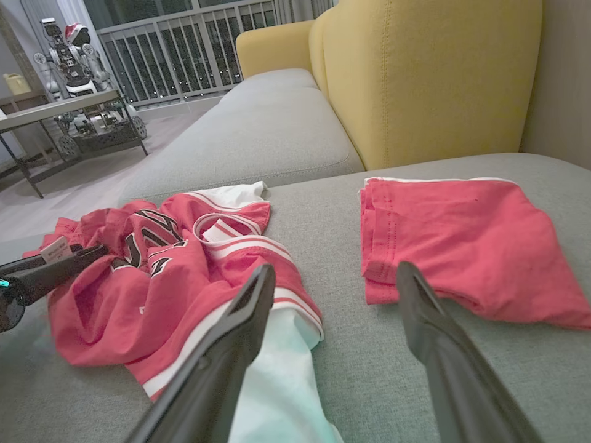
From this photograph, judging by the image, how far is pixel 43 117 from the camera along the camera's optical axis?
1732 millimetres

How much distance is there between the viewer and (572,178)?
0.346m

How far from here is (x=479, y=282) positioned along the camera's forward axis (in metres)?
0.194

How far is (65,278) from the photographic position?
0.913 feet

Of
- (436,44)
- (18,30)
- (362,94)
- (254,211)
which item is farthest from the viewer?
(18,30)

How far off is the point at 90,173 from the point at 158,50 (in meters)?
1.710

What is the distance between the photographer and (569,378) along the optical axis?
160mm

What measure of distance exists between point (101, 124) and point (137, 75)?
1.009m

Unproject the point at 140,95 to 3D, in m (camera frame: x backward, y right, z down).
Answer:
(-3.351, -1.595, -1.318)

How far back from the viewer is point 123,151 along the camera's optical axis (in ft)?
7.925

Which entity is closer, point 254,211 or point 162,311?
point 162,311

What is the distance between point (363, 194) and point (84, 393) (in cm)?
26.8

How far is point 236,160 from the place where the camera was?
0.689 meters

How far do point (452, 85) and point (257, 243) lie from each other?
1.510ft

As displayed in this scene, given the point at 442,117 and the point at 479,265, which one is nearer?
the point at 479,265

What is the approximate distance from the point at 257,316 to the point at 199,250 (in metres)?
0.192

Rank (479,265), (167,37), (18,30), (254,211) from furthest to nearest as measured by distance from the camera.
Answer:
1. (167,37)
2. (18,30)
3. (254,211)
4. (479,265)

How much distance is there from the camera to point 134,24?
9.837ft

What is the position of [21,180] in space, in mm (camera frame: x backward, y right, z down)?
(-2307, -1912, -288)

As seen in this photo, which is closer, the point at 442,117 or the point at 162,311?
the point at 162,311

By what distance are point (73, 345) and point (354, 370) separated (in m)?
0.210

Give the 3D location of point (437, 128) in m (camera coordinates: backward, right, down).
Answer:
(-0.540, 0.263, -0.172)

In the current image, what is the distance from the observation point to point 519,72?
476 millimetres
